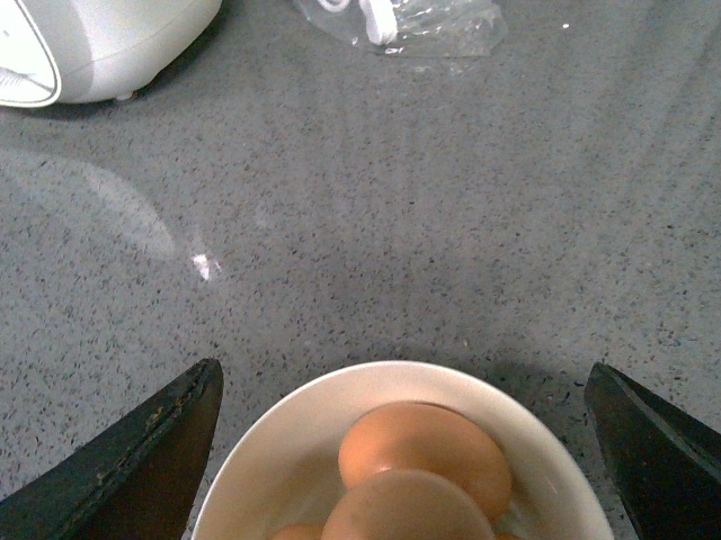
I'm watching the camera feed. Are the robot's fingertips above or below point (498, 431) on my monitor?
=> above
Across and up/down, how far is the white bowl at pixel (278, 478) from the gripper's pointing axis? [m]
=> 0.035 m to the left, then 0.061 m down
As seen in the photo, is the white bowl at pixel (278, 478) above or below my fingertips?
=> below
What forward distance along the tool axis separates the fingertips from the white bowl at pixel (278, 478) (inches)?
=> 0.7 in
